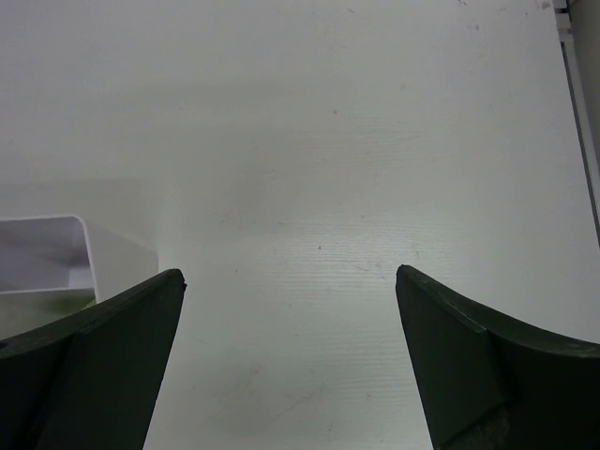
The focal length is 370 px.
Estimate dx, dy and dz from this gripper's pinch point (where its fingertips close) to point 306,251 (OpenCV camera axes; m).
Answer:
(0.010, 0.005, 0.228)

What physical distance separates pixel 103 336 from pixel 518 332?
97 millimetres

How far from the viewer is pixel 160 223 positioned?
1.269ft

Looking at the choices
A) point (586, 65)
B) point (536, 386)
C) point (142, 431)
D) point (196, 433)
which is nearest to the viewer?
point (536, 386)

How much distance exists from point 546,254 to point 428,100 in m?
0.20

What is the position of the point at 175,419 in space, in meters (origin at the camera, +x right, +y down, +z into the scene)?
(-0.118, 0.180, 0.344)

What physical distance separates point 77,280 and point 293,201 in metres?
0.23

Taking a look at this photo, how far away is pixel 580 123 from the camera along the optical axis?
0.41 meters

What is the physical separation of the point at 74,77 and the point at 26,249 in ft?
0.75

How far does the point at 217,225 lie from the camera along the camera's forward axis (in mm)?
385

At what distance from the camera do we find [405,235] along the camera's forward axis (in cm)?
37.9

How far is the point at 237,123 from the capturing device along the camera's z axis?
411 millimetres

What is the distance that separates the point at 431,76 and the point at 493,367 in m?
0.41

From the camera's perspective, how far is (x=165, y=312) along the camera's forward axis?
13.1 centimetres

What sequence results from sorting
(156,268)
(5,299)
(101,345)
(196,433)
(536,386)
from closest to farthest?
(536,386) < (101,345) < (5,299) < (196,433) < (156,268)

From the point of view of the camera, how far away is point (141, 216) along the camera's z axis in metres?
0.39

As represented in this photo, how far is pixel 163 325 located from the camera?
129 mm

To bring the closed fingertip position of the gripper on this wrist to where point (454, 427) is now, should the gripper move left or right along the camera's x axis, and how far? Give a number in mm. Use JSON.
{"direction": "right", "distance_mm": 44}

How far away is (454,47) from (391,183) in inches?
7.33

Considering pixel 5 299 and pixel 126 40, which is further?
pixel 126 40

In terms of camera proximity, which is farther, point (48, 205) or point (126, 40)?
point (126, 40)

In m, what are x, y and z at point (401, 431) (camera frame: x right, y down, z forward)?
(0.092, 0.188, 0.338)

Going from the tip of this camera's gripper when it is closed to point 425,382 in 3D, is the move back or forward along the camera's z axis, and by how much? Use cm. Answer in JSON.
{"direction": "back", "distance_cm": 3.4}

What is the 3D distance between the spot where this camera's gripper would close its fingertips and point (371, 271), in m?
0.24

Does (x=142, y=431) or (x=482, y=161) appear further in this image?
(x=482, y=161)

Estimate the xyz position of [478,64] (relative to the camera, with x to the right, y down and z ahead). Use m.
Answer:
(0.203, -0.188, 0.422)

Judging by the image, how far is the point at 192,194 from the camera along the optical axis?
39.3cm
